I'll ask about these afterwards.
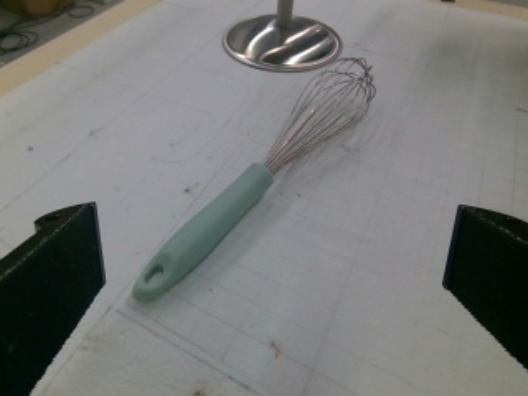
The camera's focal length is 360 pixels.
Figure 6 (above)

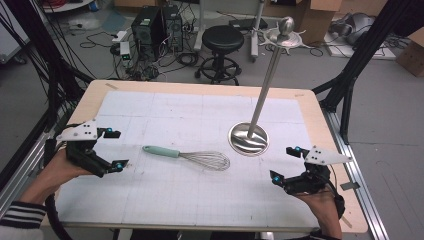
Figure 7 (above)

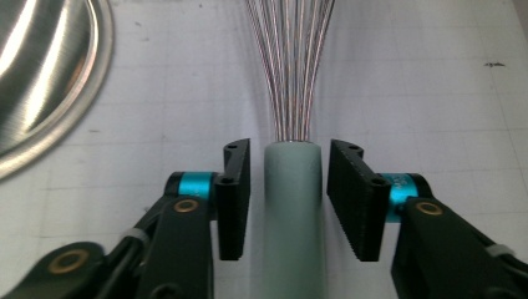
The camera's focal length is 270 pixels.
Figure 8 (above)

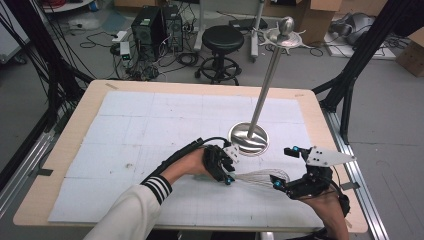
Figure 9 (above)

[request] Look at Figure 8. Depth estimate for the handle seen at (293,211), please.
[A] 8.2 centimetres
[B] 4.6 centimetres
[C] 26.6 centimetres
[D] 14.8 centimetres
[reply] [A]
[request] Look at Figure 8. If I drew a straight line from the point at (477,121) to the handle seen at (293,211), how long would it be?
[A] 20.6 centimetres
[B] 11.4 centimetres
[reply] [B]
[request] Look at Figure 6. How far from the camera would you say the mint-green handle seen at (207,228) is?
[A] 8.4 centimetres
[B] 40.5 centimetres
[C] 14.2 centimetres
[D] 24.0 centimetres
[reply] [D]
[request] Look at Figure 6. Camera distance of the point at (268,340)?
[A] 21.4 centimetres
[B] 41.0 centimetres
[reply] [A]
